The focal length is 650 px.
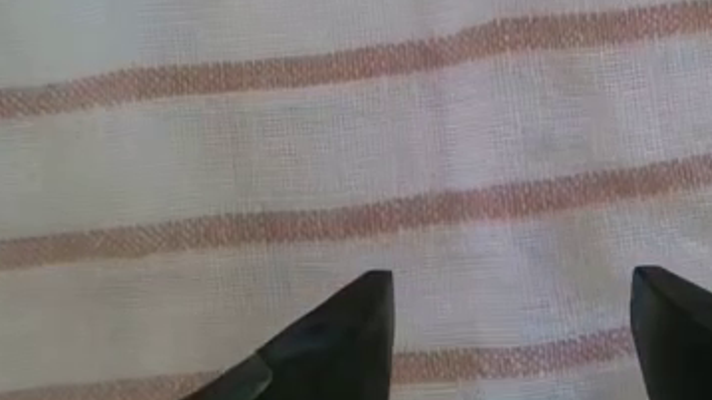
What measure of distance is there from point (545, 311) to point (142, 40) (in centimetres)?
10.6

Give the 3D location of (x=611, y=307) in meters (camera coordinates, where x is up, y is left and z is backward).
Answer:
(-0.023, -0.055, -0.133)

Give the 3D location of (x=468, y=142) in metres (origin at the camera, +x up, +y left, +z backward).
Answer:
(0.012, -0.025, -0.137)

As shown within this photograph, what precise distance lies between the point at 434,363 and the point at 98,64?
0.098 metres

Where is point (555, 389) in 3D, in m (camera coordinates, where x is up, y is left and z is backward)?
(-0.041, -0.043, -0.135)

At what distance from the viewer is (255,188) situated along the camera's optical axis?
14.5cm

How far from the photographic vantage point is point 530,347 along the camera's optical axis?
0.446 feet

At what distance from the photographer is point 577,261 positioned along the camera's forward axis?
134 mm

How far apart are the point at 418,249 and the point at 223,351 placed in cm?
4.8

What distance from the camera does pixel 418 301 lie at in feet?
0.459

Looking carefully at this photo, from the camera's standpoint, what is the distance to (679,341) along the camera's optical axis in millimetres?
82

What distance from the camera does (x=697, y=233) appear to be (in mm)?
130

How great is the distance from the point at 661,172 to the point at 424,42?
5.8cm

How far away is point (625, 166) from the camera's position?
13.2cm

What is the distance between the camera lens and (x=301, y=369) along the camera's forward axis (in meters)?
0.070

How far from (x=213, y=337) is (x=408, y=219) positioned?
0.164 ft

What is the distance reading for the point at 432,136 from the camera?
0.139 meters
